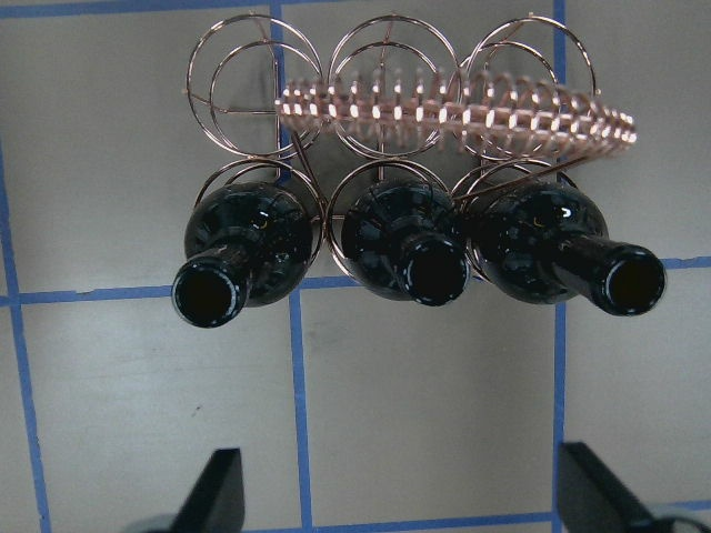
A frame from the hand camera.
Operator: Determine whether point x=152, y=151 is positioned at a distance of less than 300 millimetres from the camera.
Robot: No
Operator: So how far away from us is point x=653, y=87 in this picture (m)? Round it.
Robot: From the viewpoint of this photo, point x=653, y=87 is 0.44 metres away.
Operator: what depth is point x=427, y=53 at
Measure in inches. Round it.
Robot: The estimated depth of point x=427, y=53 from the camera is 17 inches.
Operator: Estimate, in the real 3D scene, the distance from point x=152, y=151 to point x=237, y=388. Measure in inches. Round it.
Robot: Taking depth into account, point x=152, y=151 and point x=237, y=388 are 9 inches apart.
